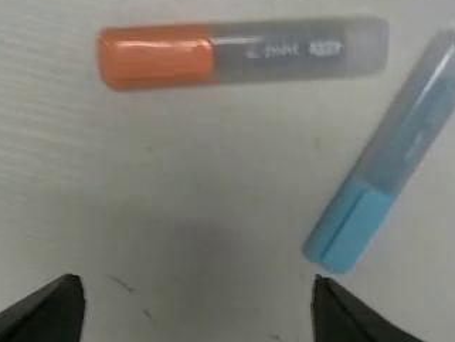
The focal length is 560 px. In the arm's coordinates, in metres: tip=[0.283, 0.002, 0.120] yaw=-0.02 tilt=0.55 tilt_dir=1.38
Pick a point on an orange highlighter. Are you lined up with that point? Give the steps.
Orange highlighter: pixel (142, 57)
Where the gripper would land: (181, 178)
Error right in the image ≈ -0.015 m
Error up in the image ≈ 0.054 m
Image right, in the arm's axes = (cos(yaw), sin(yaw)) = (cos(-0.02), sin(-0.02)) = (1.000, -0.020)
Image up, in the arm's axes = (-sin(yaw), cos(yaw)) = (0.020, 1.000)
Move = error right × image right + error up × image up = -0.015 × (1.000, -0.020) + 0.054 × (0.020, 1.000) = (-0.014, 0.054) m
Goal = tip + move = (0.283, 0.002) + (-0.014, 0.054) = (0.269, 0.056) m
Distance to move = √((-0.014)² + 0.054²) = 0.056 m
Lined up (within 0.02 m)? 0.056 ≥ 0.02, so no
